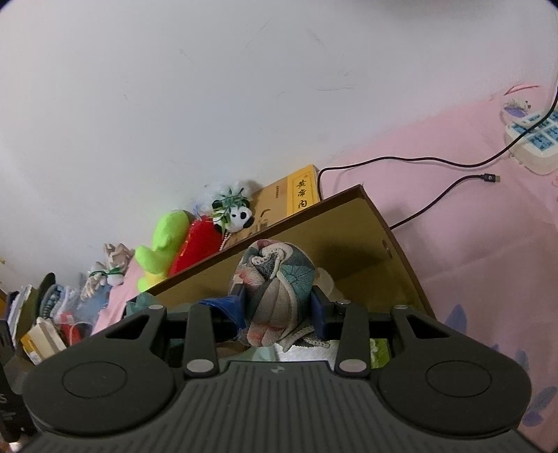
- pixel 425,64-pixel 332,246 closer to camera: Pixel 332,246
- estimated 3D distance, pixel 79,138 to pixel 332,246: 0.564 m
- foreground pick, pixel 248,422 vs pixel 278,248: Pixel 248,422
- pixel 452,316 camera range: 0.192 m
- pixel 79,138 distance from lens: 0.425 m
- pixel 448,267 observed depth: 0.226 m
